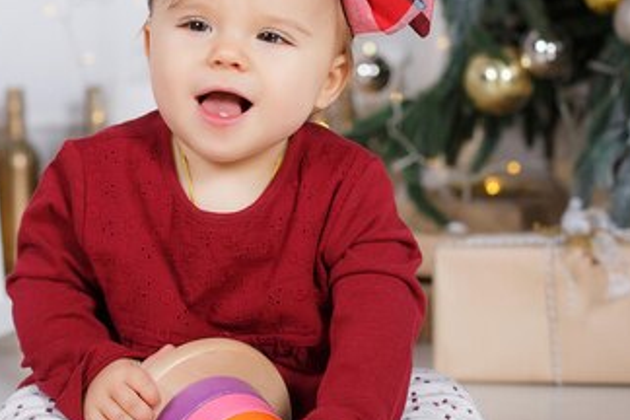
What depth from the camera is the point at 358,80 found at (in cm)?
204

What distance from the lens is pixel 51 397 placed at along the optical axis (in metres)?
1.08

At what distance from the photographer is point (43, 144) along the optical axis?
258 cm

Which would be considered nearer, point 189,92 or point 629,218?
point 189,92

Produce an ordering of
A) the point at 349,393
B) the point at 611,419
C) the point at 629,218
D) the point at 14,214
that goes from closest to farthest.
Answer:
the point at 349,393 < the point at 611,419 < the point at 629,218 < the point at 14,214

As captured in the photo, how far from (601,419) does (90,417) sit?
0.57 meters

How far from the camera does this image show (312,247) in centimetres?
110

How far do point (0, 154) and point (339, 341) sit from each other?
150 cm

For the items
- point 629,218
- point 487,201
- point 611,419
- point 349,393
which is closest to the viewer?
point 349,393

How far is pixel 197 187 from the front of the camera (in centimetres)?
110

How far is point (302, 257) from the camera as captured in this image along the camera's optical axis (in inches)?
43.1

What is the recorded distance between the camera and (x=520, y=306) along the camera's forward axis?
1.58m

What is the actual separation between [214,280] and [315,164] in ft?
0.36

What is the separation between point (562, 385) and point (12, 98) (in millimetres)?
1152

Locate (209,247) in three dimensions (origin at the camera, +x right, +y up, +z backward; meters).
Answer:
(-0.07, -0.03, -1.09)

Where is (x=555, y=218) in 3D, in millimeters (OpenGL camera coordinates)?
(326, -12, -2136)

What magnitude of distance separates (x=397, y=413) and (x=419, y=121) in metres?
0.87

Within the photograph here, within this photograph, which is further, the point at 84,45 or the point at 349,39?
the point at 84,45

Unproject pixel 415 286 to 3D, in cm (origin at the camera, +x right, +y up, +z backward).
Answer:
(7, -5, -110)

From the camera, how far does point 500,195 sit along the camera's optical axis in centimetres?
218

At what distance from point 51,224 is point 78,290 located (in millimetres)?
51

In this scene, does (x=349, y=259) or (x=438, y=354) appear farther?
(x=438, y=354)

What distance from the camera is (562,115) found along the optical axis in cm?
203
